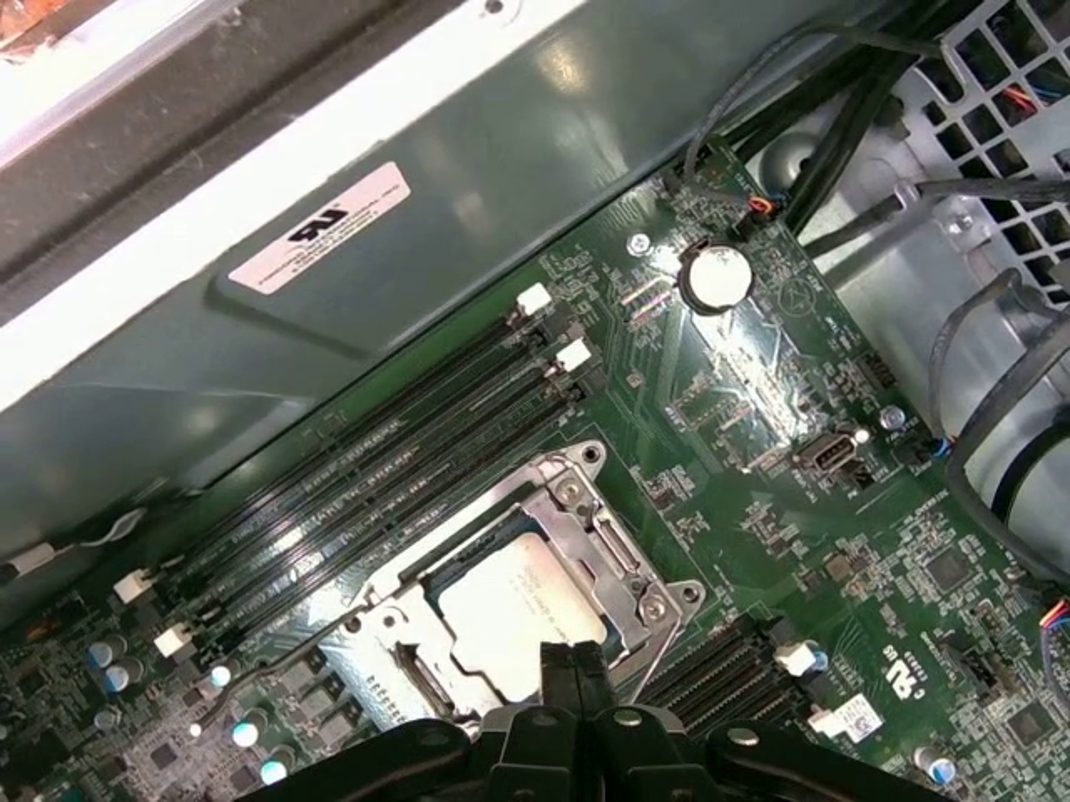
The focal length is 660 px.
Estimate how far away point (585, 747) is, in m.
0.113
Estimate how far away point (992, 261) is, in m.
0.231
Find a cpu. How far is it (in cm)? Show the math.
Pixel: (504, 604)
Endpoints: (460, 663), (571, 579)
Size in the image = sqrt((571 - 460)**2 + (663 - 579)**2) = 139 px
Actual size ~ 4.3 cm
Depth = focal length * actual size / size in the image = 660 * 4.3 / 139 = 20.4 cm
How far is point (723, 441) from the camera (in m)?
0.215
